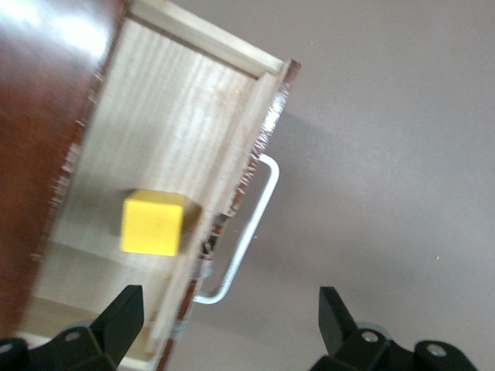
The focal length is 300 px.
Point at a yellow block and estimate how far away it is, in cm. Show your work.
Pixel: (153, 212)
Edges: (122, 219), (182, 225)
Size in pixels = √((182 − 122)² + (225 − 219)²) = 60 px
Actual size ≈ 5.2 cm
Depth = focal length × actual size / size in pixels = 300 × 5.2 / 60 = 26.0 cm
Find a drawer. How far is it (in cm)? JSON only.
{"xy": [189, 104], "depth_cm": 29.7}
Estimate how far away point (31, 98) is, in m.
0.202
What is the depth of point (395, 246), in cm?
49.4
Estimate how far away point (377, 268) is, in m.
0.498
